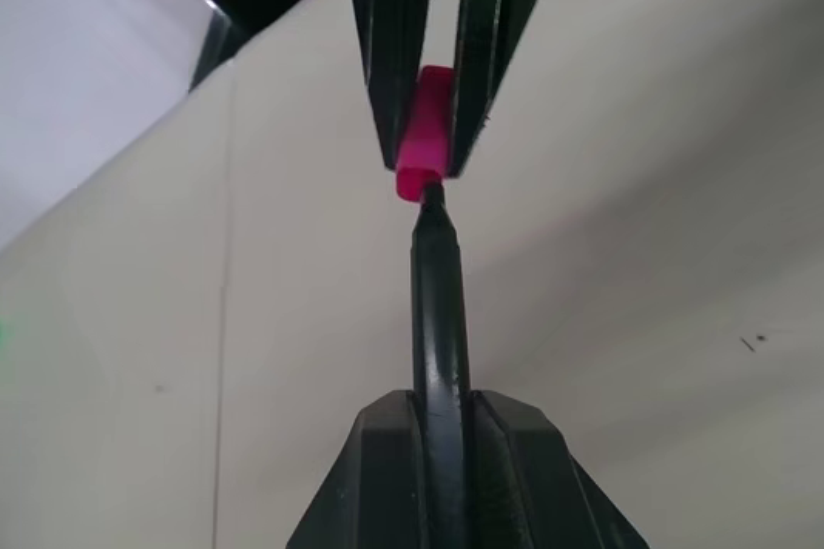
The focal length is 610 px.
the bright pink cap seen at column 422, row 164 span (centimetres) = 2.5
camera range to the bright pink cap seen at column 422, row 164 (centimetres) = 11.3
